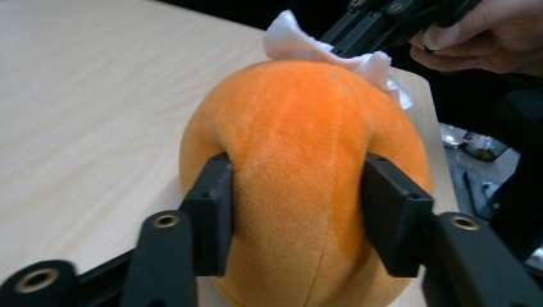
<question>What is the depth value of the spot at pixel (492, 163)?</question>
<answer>146cm</answer>
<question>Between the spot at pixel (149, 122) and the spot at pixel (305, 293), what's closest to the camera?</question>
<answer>The spot at pixel (305, 293)</answer>
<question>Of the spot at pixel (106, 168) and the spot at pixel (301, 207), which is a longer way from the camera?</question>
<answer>The spot at pixel (106, 168)</answer>
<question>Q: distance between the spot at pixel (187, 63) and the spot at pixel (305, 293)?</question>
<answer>30cm</answer>
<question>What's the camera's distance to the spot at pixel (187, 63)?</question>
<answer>32cm</answer>
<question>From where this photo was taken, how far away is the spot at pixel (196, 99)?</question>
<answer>27cm</answer>
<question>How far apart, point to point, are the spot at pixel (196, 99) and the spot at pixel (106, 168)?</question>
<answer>11cm</answer>
